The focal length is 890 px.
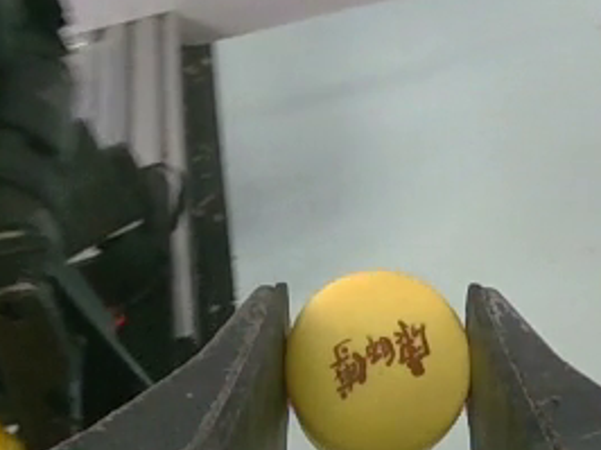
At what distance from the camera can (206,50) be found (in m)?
0.810

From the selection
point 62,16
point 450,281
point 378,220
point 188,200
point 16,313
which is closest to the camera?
point 16,313

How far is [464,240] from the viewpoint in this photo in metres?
0.608

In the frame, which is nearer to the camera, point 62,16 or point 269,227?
point 62,16

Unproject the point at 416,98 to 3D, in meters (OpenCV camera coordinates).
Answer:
(0.094, -0.102, 0.707)

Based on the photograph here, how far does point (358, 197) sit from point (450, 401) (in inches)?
20.75

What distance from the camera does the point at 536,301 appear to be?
0.564 meters

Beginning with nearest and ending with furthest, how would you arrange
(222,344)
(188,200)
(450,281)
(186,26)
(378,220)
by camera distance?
(222,344) < (450,281) < (378,220) < (188,200) < (186,26)

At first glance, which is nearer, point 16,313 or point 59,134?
point 16,313

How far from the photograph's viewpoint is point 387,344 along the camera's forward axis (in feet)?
0.432

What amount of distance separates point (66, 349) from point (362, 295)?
14.8 cm

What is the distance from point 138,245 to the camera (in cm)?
60.1

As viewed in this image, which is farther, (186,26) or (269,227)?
(186,26)

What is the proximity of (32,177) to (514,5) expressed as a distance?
54.8cm

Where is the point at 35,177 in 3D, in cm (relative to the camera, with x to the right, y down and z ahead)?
(-9.1, -1.6, 31.4)

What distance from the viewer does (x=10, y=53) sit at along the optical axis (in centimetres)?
31.7

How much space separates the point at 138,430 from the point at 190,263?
0.558 m

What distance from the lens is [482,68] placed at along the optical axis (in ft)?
2.332

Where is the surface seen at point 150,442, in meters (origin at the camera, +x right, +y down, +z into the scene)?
(-0.014, 0.021, 0.086)

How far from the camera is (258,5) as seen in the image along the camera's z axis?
0.853m

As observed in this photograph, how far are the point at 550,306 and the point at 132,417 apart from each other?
499 millimetres

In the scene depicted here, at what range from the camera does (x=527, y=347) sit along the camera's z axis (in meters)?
0.111

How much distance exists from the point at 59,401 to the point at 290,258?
0.375m
